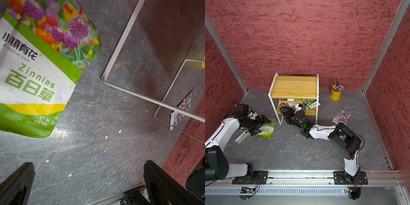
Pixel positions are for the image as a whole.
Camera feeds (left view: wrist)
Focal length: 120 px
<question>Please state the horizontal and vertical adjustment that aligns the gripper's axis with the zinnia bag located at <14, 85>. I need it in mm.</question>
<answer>88 millimetres to the left, 42 millimetres up</answer>
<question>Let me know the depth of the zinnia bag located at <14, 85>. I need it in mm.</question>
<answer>137 millimetres</answer>
